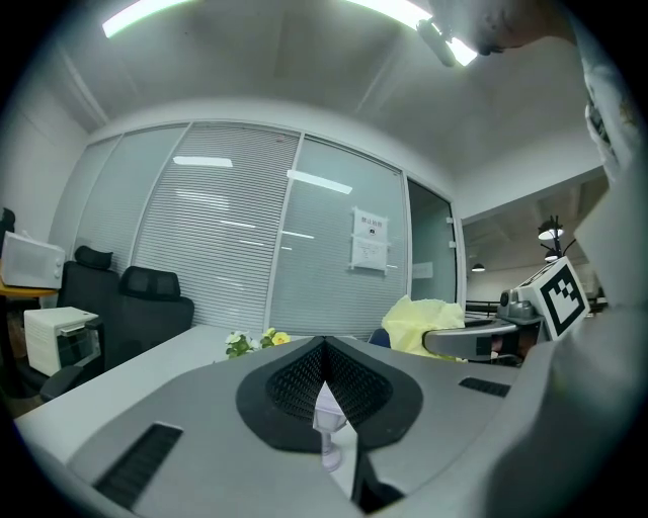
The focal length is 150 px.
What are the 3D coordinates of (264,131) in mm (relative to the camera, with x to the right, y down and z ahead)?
(-532, -1167, 1083)

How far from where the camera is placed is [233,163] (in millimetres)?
966

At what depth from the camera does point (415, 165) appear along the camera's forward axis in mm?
1546

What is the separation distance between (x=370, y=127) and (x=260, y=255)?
187.2 centimetres

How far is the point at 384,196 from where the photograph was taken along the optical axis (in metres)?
1.313

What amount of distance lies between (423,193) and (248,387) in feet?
7.276

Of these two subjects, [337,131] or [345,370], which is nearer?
[345,370]

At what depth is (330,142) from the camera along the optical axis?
1.226 metres

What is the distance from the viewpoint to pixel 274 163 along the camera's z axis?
106.2 cm

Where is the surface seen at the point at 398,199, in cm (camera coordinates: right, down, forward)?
(73.5, -59.7, 136.3)

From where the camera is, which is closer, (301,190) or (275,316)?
(275,316)

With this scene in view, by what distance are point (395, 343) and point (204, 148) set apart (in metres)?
1.687

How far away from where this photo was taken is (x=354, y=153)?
129.7cm

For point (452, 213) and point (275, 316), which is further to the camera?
point (452, 213)

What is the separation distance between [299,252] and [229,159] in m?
0.944

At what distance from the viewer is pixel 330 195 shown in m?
1.153

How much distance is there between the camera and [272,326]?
0.910 meters
